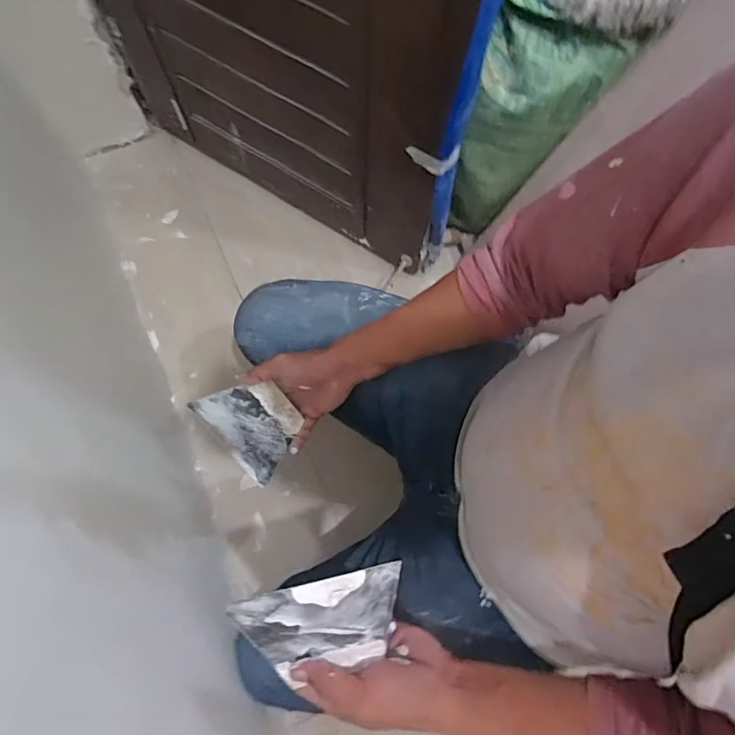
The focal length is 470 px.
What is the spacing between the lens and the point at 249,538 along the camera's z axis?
2.634 feet

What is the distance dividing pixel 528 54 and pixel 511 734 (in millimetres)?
786

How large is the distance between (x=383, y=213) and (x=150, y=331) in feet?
1.650

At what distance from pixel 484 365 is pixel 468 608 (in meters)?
0.274

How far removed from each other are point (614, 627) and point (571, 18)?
688mm

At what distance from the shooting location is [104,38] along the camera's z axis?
866 millimetres

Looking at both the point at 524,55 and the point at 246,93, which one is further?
the point at 246,93

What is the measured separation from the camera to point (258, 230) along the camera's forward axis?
0.953 meters

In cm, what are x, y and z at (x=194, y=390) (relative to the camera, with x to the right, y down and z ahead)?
(-32.3, 4.3, 88.3)

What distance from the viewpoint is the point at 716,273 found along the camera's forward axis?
0.798 feet

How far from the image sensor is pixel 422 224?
2.687 ft

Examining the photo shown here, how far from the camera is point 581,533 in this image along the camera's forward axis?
14.23 inches

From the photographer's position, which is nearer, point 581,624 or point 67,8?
point 581,624

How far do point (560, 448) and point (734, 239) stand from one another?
0.192 m

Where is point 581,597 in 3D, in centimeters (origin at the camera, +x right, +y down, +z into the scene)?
(17.3, 18.6, 38.0)

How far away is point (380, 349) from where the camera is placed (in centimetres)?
55.1

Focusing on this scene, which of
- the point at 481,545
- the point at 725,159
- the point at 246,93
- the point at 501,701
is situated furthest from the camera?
the point at 246,93

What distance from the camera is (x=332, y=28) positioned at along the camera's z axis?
22.67 inches

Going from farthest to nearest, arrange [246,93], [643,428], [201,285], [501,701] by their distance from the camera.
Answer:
[201,285] > [246,93] > [501,701] > [643,428]

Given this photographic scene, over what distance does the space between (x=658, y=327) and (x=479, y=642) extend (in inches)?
15.76

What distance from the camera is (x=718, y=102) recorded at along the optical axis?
9.66 inches

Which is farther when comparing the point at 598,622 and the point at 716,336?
the point at 598,622

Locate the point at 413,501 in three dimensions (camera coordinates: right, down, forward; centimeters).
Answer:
(5.5, 16.0, 56.4)
